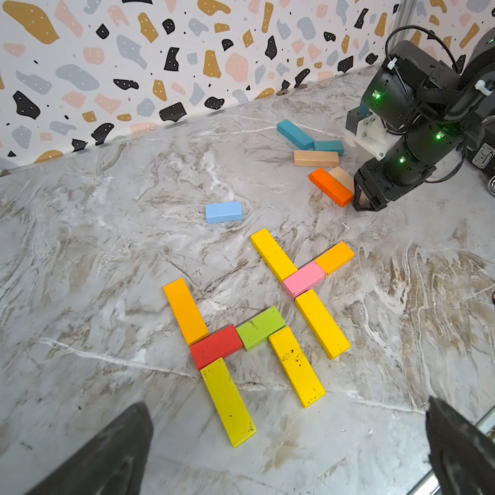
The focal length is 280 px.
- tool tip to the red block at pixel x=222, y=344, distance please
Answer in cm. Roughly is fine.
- approx 27 cm
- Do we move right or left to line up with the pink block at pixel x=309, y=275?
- Confirmed: right.
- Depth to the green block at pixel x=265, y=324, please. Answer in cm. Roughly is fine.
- Roughly 37 cm from the viewpoint.
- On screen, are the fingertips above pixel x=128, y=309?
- No.
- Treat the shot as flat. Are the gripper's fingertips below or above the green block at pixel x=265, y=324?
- In the shot, the gripper's fingertips are below the green block at pixel x=265, y=324.
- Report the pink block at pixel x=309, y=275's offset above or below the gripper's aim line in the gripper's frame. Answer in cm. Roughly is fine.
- The gripper's vertical error to the pink block at pixel x=309, y=275, expressed in its own frame, is 12 cm down.
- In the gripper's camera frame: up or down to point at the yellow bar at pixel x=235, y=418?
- The answer is down.
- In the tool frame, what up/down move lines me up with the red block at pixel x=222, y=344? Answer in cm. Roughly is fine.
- In the tool frame, the vertical correction needed to align with the red block at pixel x=222, y=344 is 16 cm down.
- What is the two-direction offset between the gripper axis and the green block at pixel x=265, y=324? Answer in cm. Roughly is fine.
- It's 3 cm left and 15 cm down in the gripper's frame.
